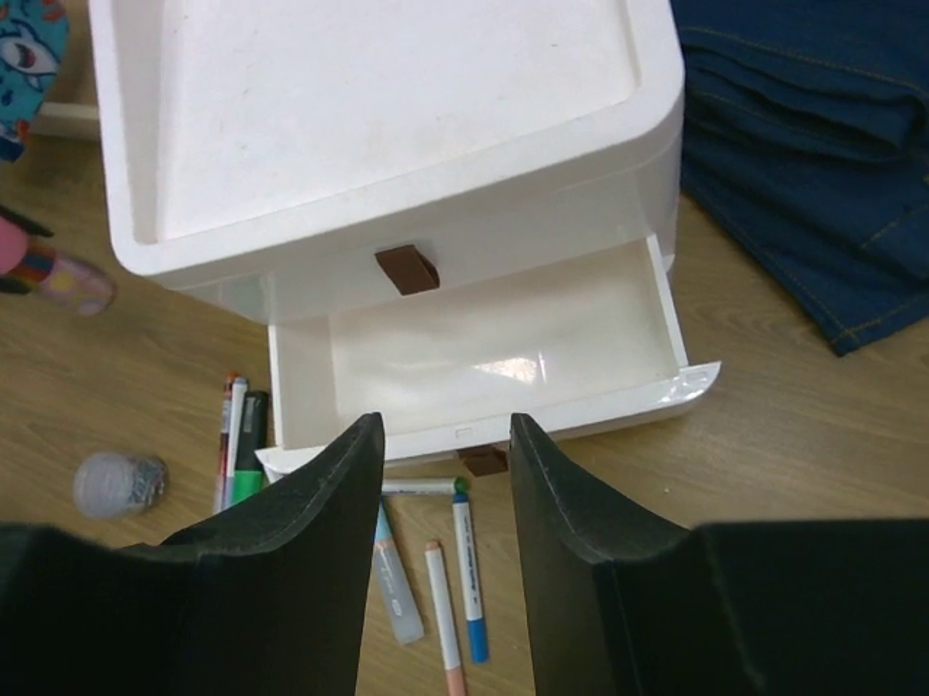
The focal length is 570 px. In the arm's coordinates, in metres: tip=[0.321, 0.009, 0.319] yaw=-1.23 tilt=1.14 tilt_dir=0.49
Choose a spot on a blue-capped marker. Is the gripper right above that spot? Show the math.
Blue-capped marker: at (459, 503)
Going straight down, the gripper lands at: (583, 468)
Offset right in the image ≈ -0.096 m
Offset up in the image ≈ -0.025 m
Image right, in the arm's axes = (cos(yaw), sin(yaw)) = (cos(-1.23), sin(-1.23)) = (0.334, -0.942)
Image up, in the arm's axes = (-sin(yaw), cos(yaw)) = (0.942, 0.334)
Move = offset right × image right + offset up × image up = -0.096 × (0.334, -0.942) + (-0.025) × (0.942, 0.334) = (-0.056, 0.082) m
Target = tip + move = (0.321, 0.009) + (-0.056, 0.082) = (0.265, 0.091) m
Length of the move = √((-0.056)² + 0.082²) = 0.099 m
Lined up (within 0.02 m)? 0.099 ≥ 0.02, so no
